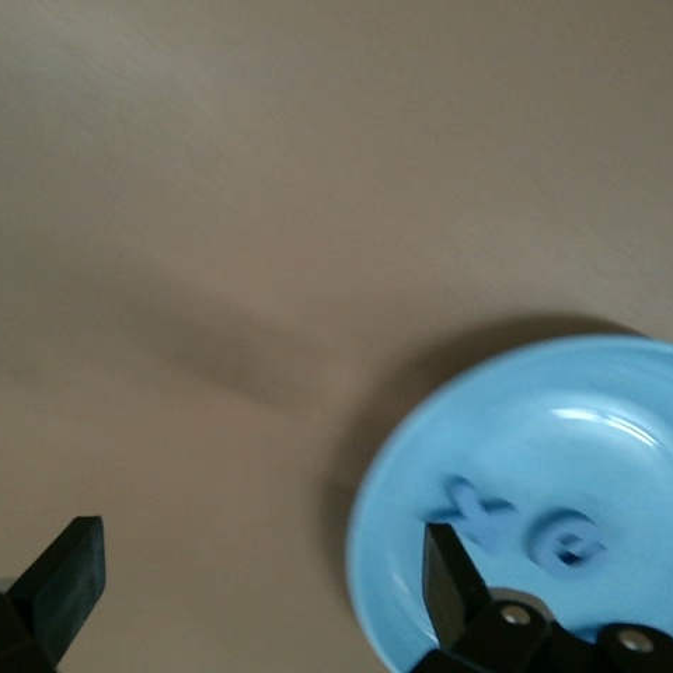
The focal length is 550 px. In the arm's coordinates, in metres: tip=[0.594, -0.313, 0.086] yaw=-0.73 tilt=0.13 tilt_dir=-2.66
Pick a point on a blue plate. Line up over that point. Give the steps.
Blue plate: at (579, 459)
Spot straight below the gripper: (285, 436)
Offset right in the image ≈ 0.133 m
Offset up in the image ≈ -0.009 m
Image right, in the arm's axes = (cos(yaw), sin(yaw)) = (cos(-0.73), sin(-0.73)) = (0.745, -0.667)
Image up, in the arm's axes = (-sin(yaw), cos(yaw)) = (0.667, 0.745)
Move = offset right × image right + offset up × image up = 0.133 × (0.745, -0.667) + (-0.009) × (0.667, 0.745) = (0.093, -0.095) m
New position = tip + move = (0.594, -0.313) + (0.093, -0.095) = (0.687, -0.408) m
Length of the move = √(0.093² + (-0.095)²) = 0.133 m
Lined up before the move (within 0.02 m)? 0.133 ≥ 0.02, so no
